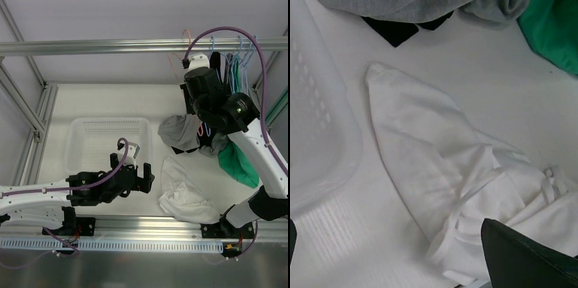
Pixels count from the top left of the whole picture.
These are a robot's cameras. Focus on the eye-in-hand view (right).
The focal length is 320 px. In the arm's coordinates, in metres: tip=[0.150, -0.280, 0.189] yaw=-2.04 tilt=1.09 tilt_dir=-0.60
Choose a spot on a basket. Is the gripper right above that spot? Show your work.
Basket: pixel (343, 151)
Going straight down, the gripper lands at: (342, 240)
Offset right in the picture ~ -0.012 m
Offset up in the picture ~ 0.059 m
Picture right, in the arm's axes = (cos(yaw), sin(yaw)) = (cos(-2.04), sin(-2.04)) = (-0.452, -0.892)
Picture up, in the arm's axes = (-sin(yaw), cos(yaw)) = (0.892, -0.452)
Move = offset right * picture right + offset up * picture up = -0.012 * (-0.452, -0.892) + 0.059 * (0.892, -0.452) = (0.058, -0.016) m
Target = tip + move = (0.150, -0.280) + (0.058, -0.016) = (0.208, -0.296) m
Length of the move = sqrt(0.058**2 + (-0.016)**2) = 0.060 m
Lined up (within 0.02 m)? 0.060 >= 0.02, so no
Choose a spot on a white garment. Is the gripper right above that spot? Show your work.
White garment: pixel (455, 176)
Going straight down, the gripper lands at: (342, 240)
Offset right in the picture ~ 0.112 m
Offset up in the picture ~ 0.066 m
Picture right, in the arm's axes = (cos(yaw), sin(yaw)) = (cos(-2.04), sin(-2.04)) = (-0.452, -0.892)
Picture up, in the arm's axes = (-sin(yaw), cos(yaw)) = (0.892, -0.452)
Move = offset right * picture right + offset up * picture up = 0.112 * (-0.452, -0.892) + 0.066 * (0.892, -0.452) = (0.008, -0.130) m
Target = tip + move = (0.150, -0.280) + (0.008, -0.130) = (0.158, -0.410) m
Length of the move = sqrt(0.008**2 + (-0.130)**2) = 0.130 m
Lined up (within 0.02 m)? 0.130 >= 0.02, so no
